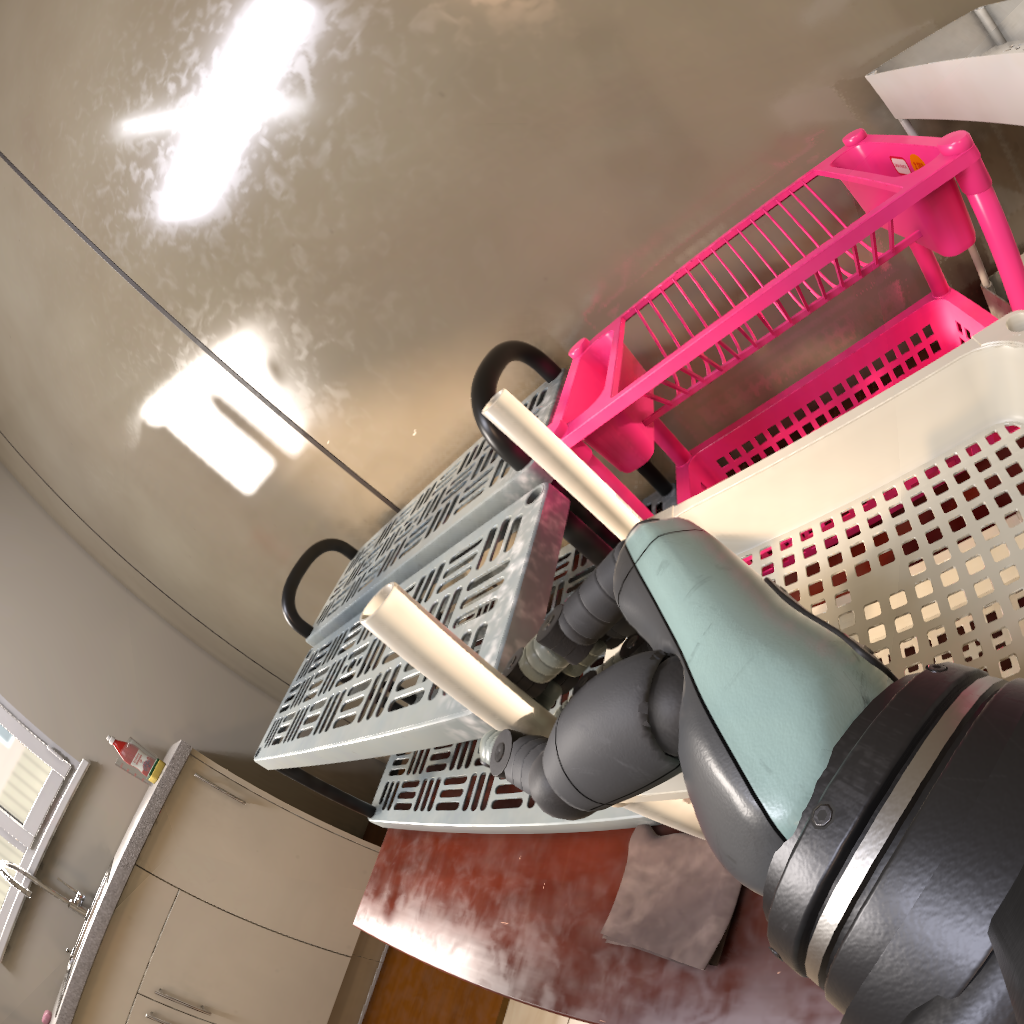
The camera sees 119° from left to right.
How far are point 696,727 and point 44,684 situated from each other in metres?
2.19

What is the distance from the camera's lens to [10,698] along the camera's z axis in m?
1.06

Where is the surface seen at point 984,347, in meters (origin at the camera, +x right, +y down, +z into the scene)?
(0.216, -0.075, 0.143)

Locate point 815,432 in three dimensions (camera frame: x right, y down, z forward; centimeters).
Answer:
(15.3, -4.0, 21.6)

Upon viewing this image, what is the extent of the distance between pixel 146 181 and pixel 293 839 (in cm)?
164.1

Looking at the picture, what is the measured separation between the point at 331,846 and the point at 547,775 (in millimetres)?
1585

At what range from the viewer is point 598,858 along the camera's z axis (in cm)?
36.4

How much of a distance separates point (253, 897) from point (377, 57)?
1.82m

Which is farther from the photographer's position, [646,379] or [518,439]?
[646,379]

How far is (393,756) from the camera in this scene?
72.8cm

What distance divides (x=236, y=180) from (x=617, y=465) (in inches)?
24.38

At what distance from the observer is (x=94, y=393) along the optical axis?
33.33 inches

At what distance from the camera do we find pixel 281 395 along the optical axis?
725 millimetres

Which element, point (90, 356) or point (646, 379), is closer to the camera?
point (646, 379)

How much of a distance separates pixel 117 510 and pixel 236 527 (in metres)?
0.59

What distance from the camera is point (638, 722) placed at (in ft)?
0.29

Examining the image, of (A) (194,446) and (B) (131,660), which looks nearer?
(A) (194,446)

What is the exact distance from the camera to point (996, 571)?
0.414 ft

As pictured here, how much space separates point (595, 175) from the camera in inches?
16.74

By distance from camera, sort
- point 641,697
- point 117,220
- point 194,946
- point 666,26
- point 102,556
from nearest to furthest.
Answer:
point 641,697
point 666,26
point 117,220
point 194,946
point 102,556

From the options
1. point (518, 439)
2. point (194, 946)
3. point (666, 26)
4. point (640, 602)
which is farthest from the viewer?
point (194, 946)

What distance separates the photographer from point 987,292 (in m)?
0.31

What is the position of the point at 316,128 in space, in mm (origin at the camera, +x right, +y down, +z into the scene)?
(-233, -456, 433)
